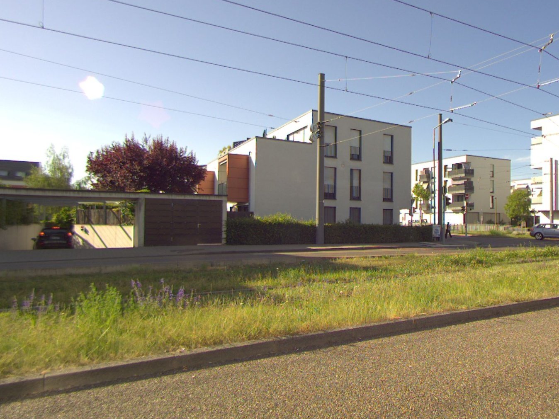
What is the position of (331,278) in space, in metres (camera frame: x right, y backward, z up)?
(1.26, -9.79, -1.60)

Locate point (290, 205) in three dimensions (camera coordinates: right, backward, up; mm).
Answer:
(812, -28269, 270)

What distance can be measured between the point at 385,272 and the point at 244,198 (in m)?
18.4

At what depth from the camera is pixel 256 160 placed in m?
27.2

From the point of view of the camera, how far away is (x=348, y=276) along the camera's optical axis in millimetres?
10009

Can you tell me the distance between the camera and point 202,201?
72.8 feet

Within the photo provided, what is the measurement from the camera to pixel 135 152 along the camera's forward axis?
28.6 m

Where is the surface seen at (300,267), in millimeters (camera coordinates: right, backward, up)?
(557, -10425, -1432)

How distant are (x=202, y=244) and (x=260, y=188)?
7.74 meters

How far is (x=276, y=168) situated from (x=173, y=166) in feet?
21.9

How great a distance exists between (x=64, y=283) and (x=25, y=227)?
25444mm

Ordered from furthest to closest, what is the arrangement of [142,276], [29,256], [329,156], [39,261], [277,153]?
[329,156] > [277,153] > [29,256] > [39,261] > [142,276]

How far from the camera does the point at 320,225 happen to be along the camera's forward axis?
2451cm

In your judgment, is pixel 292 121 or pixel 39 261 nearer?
pixel 39 261

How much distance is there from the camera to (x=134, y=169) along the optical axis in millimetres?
28415

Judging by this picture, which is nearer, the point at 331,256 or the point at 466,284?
the point at 466,284

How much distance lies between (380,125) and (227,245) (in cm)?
1759

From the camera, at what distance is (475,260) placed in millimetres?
12725

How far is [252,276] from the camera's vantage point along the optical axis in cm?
1015

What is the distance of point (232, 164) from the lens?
27901 mm

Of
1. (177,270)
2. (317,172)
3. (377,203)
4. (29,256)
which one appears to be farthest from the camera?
(377,203)

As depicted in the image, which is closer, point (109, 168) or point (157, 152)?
point (157, 152)

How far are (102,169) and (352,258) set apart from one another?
23345 mm
